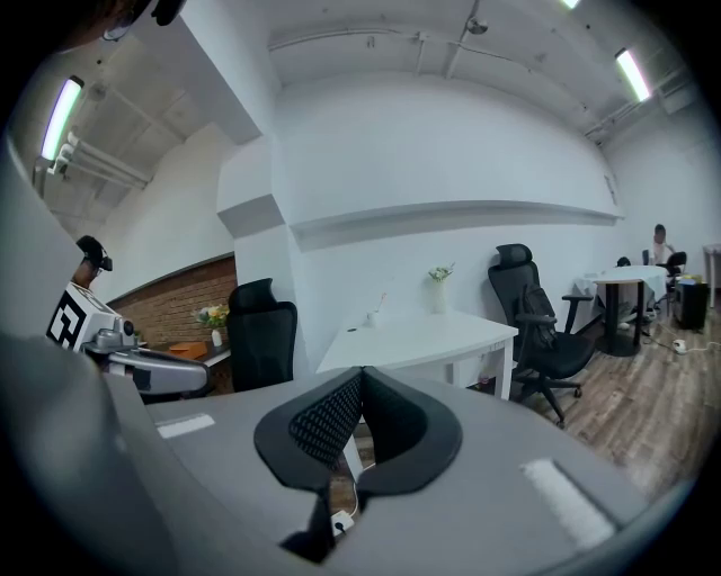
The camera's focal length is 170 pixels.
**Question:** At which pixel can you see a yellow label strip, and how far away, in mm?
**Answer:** not in frame

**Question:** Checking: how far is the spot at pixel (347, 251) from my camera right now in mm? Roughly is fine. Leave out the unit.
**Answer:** 1149

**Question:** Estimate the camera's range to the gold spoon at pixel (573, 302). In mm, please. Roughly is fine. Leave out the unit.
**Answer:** gold spoon not found

